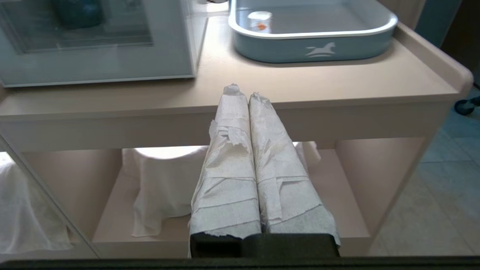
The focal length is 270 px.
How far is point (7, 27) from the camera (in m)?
0.45
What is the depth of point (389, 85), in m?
0.47
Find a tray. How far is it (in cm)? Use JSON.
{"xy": [333, 24], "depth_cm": 68.1}
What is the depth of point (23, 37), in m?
0.46
